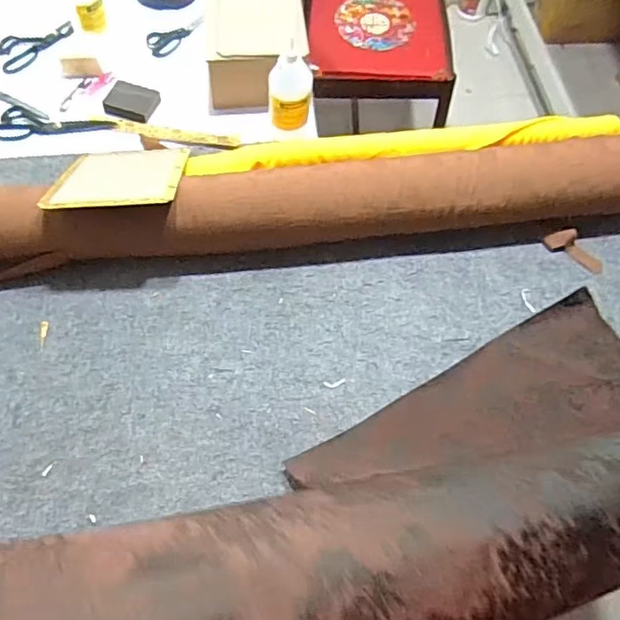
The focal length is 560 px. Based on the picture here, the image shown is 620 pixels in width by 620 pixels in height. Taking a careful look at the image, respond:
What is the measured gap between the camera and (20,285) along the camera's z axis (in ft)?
2.96

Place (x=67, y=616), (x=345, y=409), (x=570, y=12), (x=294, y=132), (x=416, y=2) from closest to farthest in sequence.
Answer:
(x=67, y=616) < (x=345, y=409) < (x=294, y=132) < (x=416, y=2) < (x=570, y=12)

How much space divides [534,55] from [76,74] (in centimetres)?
167.9

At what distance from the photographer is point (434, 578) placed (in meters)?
0.25

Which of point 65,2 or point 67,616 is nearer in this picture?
point 67,616

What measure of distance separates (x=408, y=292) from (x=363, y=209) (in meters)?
0.16

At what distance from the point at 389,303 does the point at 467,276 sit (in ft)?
0.47

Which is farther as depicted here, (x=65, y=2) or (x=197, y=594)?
(x=65, y=2)

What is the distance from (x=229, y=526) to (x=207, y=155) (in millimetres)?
846

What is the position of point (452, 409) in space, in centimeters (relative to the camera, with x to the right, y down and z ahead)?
(20.9, 15.0, 85.4)

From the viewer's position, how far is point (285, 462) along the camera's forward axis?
0.80 m

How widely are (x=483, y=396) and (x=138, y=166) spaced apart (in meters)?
0.66

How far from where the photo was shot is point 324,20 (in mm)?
1572

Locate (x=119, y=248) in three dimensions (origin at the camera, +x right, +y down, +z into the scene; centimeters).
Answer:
(-30.7, -9.8, 87.3)

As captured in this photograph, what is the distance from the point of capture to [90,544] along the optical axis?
0.22m

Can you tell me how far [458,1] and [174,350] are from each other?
190.4 cm

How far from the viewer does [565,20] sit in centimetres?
206.0

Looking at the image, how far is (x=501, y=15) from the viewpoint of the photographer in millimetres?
2124

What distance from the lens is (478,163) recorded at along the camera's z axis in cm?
93.3

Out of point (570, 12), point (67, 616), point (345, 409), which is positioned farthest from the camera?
point (570, 12)

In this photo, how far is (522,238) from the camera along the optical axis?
0.99 m

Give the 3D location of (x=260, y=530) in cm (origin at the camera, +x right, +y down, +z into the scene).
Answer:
(-2.2, 9.7, 24.1)

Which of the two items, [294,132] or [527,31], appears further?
[527,31]
